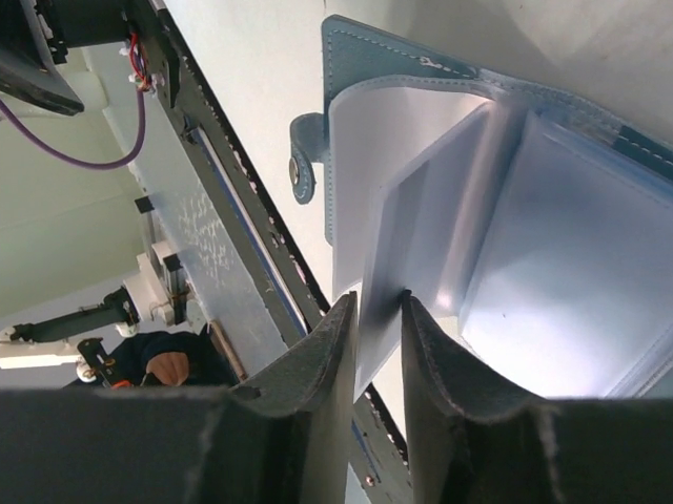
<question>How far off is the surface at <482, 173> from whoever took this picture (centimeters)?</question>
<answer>13.8 cm.</answer>
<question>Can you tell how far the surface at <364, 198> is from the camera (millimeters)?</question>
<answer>173 mm.</answer>
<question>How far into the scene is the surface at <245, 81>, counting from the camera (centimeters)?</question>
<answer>29.9 cm.</answer>
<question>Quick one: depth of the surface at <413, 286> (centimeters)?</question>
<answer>15.0 cm.</answer>
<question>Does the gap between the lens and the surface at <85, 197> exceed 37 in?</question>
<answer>Yep.</answer>
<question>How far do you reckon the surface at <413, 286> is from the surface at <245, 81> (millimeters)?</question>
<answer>210 mm.</answer>
